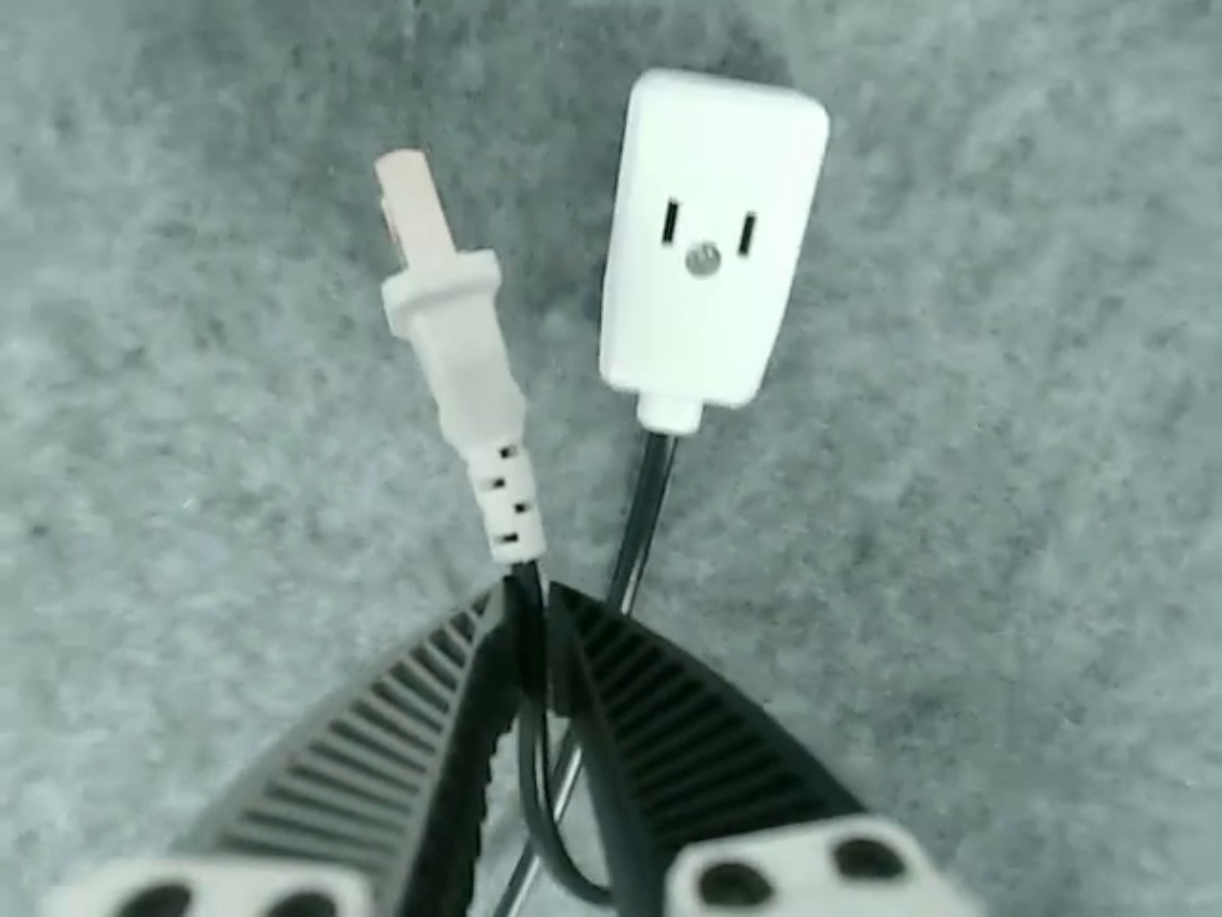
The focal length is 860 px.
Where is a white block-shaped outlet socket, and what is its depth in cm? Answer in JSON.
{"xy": [707, 237], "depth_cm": 13.6}
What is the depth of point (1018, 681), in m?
0.191
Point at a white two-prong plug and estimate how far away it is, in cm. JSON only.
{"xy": [449, 325], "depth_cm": 11.2}
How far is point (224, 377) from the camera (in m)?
0.166
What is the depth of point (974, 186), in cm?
15.4
